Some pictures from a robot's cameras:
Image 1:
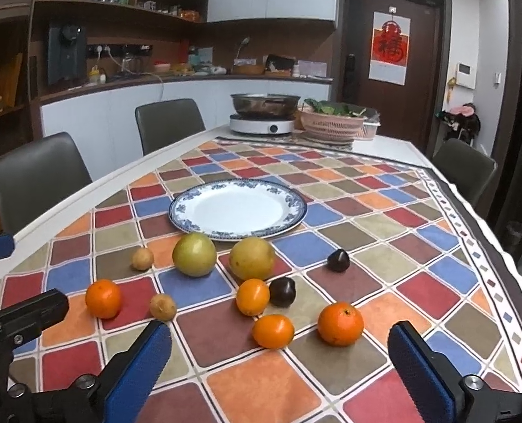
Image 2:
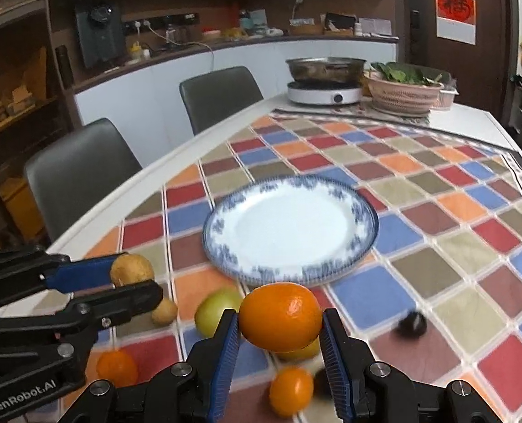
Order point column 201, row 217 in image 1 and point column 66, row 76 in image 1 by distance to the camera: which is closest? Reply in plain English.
The closer one is point column 201, row 217 in image 1.

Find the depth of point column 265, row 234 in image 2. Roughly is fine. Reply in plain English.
The camera is 0.34 m from point column 265, row 234 in image 2.

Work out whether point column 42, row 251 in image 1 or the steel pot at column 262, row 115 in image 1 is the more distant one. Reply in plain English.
The steel pot at column 262, row 115 in image 1 is the farther one.

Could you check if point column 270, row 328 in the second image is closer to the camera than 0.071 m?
No

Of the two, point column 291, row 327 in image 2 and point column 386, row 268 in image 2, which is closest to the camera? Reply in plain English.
I'd say point column 291, row 327 in image 2.

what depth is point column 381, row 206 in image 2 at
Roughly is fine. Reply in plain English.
Roughly 0.37 m from the viewpoint.

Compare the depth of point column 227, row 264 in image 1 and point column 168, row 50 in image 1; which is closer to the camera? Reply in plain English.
point column 227, row 264 in image 1

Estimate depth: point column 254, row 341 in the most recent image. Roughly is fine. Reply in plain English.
It's 0.11 m away.

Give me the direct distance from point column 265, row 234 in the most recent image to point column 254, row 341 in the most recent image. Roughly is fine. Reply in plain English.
It comes to 0.24 m.

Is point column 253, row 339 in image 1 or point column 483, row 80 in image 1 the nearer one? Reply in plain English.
The closer one is point column 253, row 339 in image 1.

